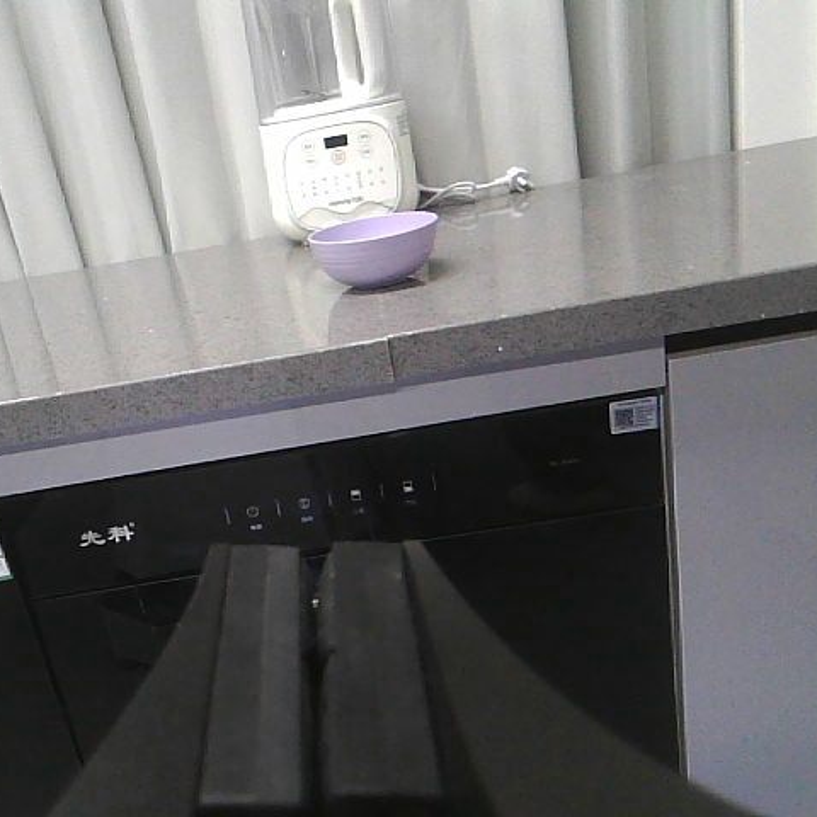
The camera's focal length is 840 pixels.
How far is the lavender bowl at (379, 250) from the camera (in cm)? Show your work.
True span ≈ 11.5 cm
Opposite edges: (319, 261), (433, 242)
Span in pixels = √((433 - 319)² + (261 - 242)²) = 116 px
Depth = focal length · true span / span in pixels = 840 · 11.5 / 116 = 83.3 cm
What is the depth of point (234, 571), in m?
0.105
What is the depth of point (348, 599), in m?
0.097
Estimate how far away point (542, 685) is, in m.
0.081
